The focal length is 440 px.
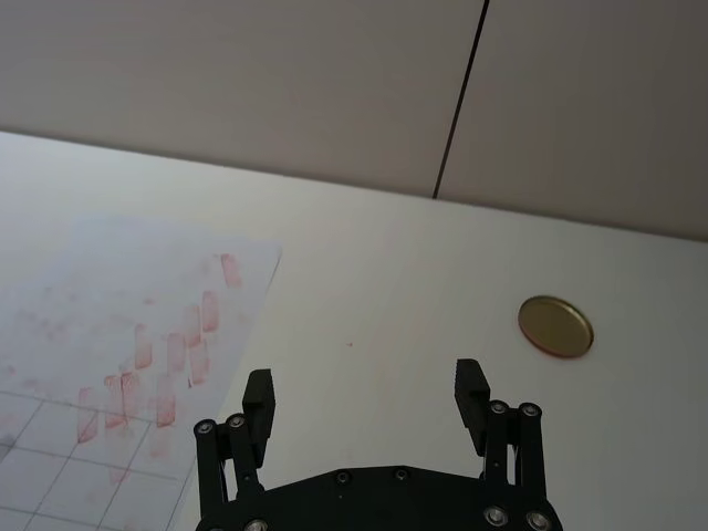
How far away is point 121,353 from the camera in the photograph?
334mm

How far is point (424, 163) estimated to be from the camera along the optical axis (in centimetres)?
47.6

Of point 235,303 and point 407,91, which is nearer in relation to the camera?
point 235,303

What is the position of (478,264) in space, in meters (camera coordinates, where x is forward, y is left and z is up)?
(0.428, -0.124, 0.001)

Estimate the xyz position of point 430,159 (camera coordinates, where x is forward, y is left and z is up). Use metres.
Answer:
(0.473, -0.086, 0.115)

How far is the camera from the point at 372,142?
0.468 m

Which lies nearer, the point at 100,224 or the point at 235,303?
the point at 235,303

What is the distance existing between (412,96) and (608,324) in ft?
0.925

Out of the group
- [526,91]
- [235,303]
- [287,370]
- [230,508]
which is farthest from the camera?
[526,91]

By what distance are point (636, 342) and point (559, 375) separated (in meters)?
0.090

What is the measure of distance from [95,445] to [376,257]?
0.270m

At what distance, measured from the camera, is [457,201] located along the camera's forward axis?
1.657 feet

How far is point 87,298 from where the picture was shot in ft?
1.195

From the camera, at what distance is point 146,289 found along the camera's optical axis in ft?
1.234

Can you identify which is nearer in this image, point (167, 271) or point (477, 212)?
point (167, 271)

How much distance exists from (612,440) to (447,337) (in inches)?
5.55

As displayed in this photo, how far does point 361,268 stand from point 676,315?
11.81 inches

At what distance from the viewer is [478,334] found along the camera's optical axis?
0.376m

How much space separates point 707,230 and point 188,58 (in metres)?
0.584

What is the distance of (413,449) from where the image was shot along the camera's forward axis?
0.306 meters

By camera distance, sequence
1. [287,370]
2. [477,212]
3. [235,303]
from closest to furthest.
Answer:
[287,370]
[235,303]
[477,212]

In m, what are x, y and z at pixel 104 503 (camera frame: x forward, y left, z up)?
(0.265, 0.152, -0.146)

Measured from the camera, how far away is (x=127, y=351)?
1.103 ft
